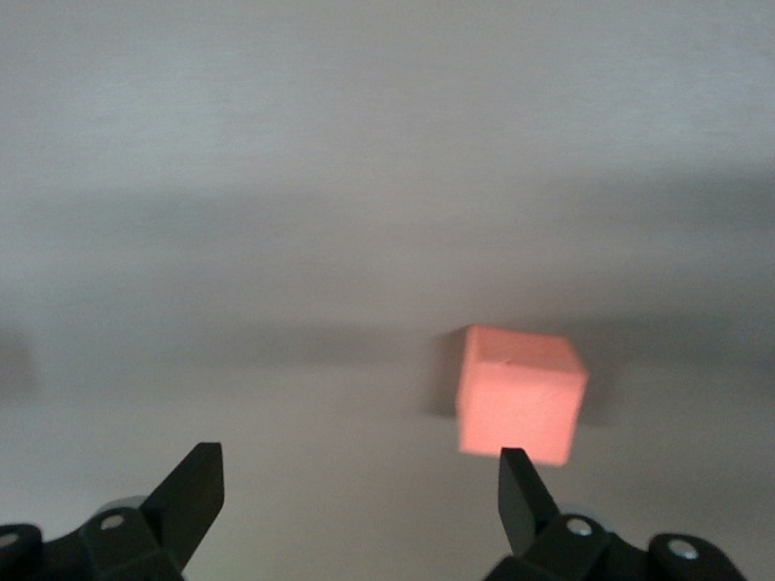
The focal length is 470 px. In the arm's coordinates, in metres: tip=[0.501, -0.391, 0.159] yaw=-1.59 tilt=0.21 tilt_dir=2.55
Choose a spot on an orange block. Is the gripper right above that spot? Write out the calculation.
Orange block: pixel (521, 393)
Spot straight below the gripper: (403, 324)
Gap right in the image ≈ 0.071 m
Gap up in the image ≈ -0.022 m
Image right, in the arm's axes = (cos(yaw), sin(yaw)) = (cos(-1.59), sin(-1.59)) = (-0.019, -1.000)
Image up, in the arm's axes = (-sin(yaw), cos(yaw)) = (1.000, -0.019)
Move = gap right × image right + gap up × image up = 0.071 × (-0.019, -1.000) + (-0.022) × (1.000, -0.019) = (-0.023, -0.071) m
Goal = tip + move = (0.501, -0.391) + (-0.023, -0.071) = (0.478, -0.462) m
Distance to move = √((-0.023)² + (-0.071)²) = 0.075 m
Lined up (within 0.02 m)? 0.075 ≥ 0.02, so no
